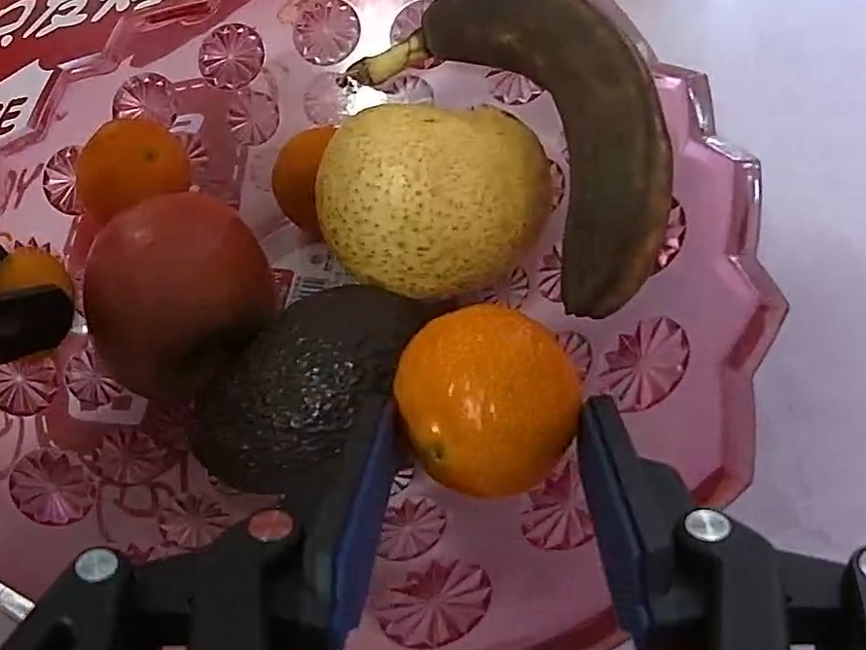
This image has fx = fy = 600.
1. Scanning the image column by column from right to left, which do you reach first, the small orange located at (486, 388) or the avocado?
The small orange
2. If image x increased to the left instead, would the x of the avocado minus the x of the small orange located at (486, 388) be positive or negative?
Positive
